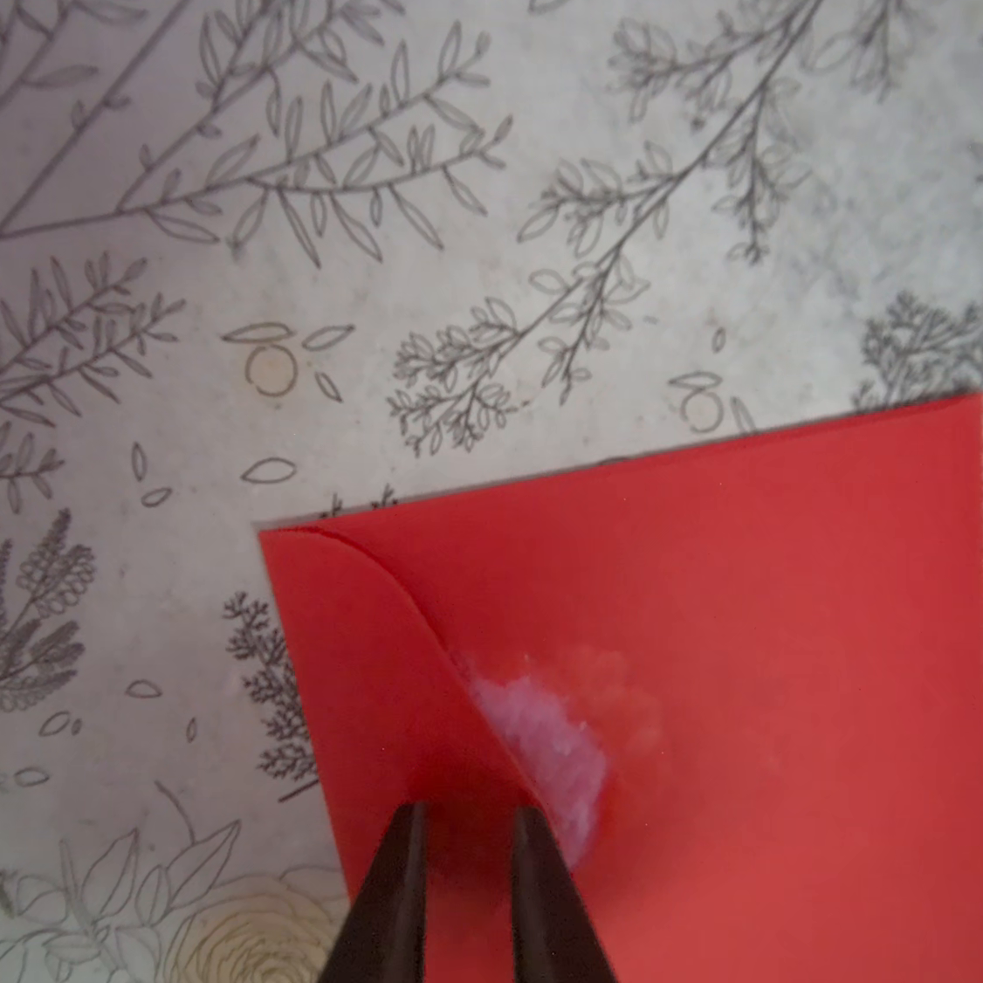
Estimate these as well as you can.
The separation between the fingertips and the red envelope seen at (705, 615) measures 5 centimeters.
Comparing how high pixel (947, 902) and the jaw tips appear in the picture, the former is lower.
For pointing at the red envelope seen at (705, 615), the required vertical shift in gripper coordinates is up.
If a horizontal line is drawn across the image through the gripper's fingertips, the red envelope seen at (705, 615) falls above it.
